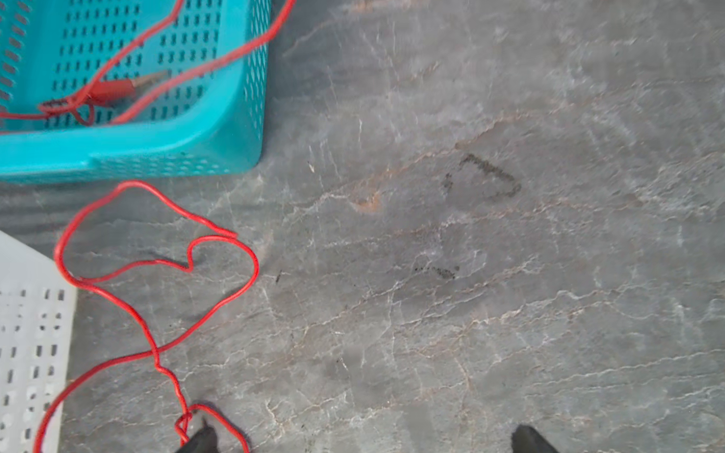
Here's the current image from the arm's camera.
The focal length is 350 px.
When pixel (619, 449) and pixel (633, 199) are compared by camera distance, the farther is pixel (633, 199).
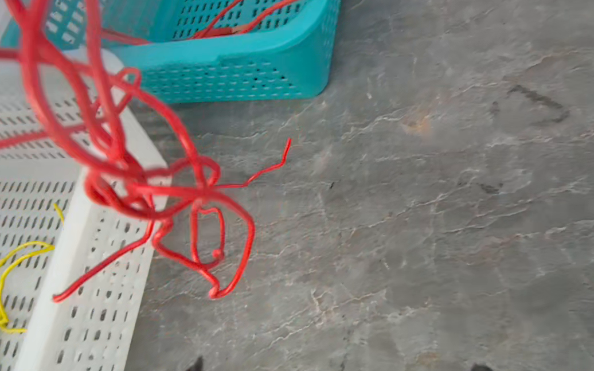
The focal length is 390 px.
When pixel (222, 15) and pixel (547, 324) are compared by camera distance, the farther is pixel (222, 15).
